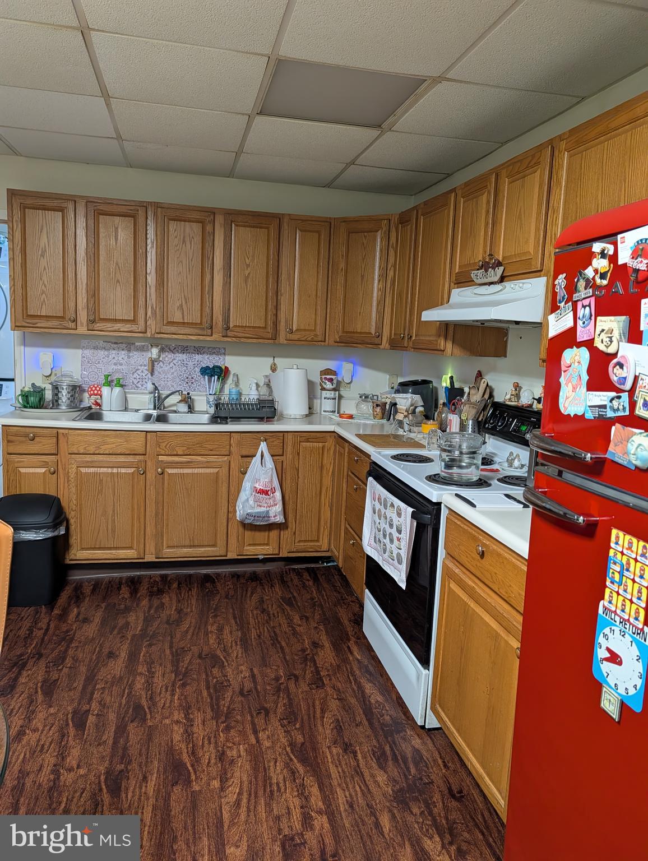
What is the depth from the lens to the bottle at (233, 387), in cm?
381.7
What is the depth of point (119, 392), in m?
3.788
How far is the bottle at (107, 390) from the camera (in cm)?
380.0
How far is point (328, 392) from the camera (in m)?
3.945
